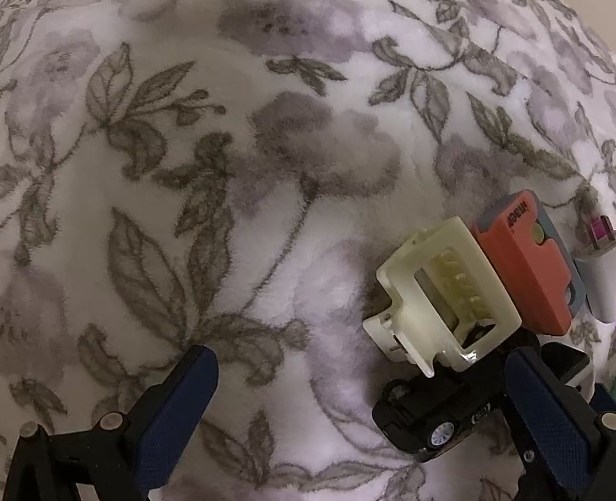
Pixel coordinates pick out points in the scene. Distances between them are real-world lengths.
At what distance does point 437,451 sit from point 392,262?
2.79 inches

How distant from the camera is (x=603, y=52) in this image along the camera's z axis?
0.642ft

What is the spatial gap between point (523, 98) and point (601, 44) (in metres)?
0.212

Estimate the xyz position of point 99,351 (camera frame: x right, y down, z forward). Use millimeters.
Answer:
(-86, 39, 114)

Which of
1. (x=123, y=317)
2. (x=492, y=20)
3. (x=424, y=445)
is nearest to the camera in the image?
(x=424, y=445)

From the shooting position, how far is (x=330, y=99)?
0.142m

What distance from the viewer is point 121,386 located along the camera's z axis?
0.114 meters

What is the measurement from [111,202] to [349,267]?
0.102 m

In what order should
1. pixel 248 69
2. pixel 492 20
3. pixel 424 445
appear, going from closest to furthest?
pixel 424 445, pixel 248 69, pixel 492 20

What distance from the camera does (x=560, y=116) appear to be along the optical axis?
153 mm

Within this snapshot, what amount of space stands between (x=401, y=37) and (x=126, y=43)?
14.4 cm

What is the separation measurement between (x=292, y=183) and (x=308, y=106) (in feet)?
0.122

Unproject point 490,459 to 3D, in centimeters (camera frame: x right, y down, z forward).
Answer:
(8.8, 10.7, 12.9)

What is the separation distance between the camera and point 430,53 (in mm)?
150

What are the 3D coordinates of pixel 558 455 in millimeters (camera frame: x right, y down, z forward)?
(63, 55, 58)

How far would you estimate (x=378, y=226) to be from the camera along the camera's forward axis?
0.137m

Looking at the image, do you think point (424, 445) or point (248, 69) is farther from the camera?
point (248, 69)

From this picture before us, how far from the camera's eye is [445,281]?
12.7 cm

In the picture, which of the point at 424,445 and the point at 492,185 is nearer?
the point at 424,445

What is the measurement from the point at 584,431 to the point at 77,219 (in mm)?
185

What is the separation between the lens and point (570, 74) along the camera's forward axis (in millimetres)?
176

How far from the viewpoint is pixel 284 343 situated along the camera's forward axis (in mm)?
126
